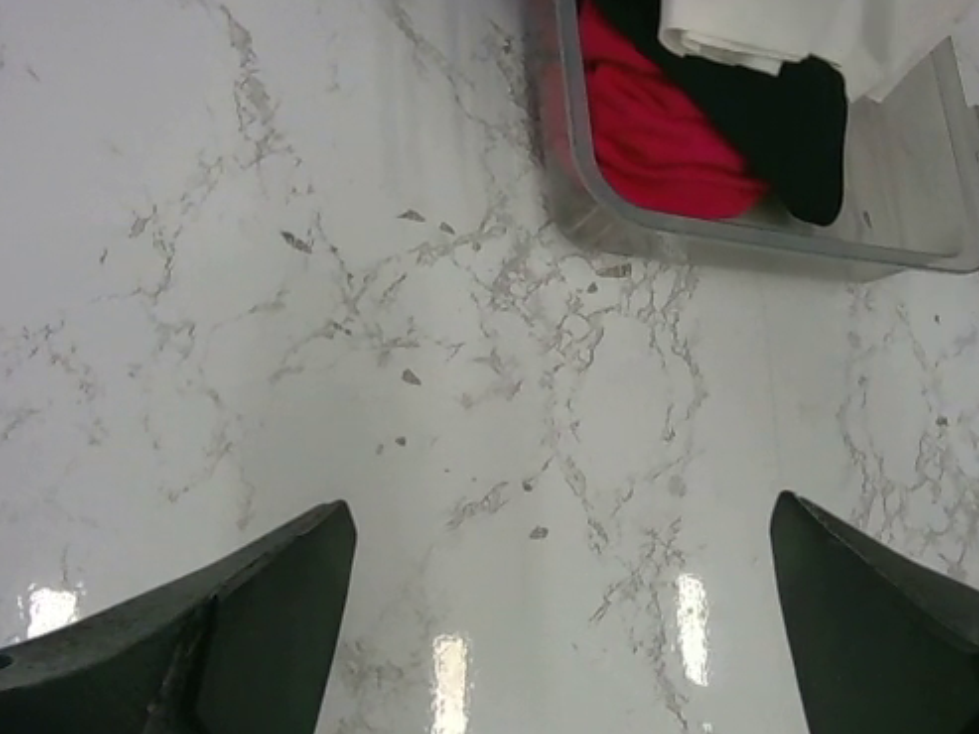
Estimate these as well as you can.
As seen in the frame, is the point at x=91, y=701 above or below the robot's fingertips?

below

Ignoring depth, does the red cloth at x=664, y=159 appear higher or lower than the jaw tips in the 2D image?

higher

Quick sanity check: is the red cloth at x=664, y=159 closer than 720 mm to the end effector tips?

yes

